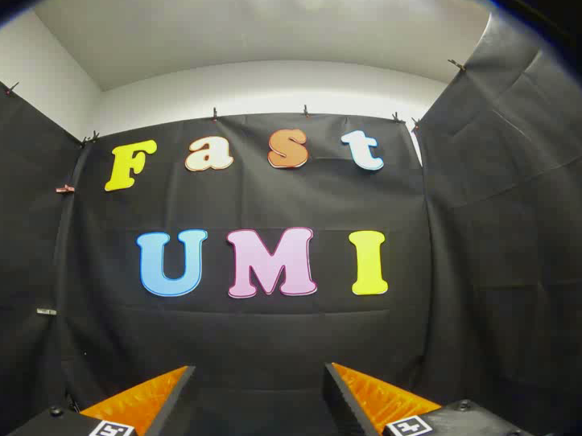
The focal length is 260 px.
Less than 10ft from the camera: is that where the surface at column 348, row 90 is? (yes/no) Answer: yes
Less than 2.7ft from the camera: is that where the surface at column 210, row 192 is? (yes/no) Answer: no
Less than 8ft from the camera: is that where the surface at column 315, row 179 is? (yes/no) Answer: yes
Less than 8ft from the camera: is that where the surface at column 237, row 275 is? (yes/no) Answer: yes
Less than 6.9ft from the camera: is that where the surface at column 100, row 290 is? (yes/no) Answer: yes
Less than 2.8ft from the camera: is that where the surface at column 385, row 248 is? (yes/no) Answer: no
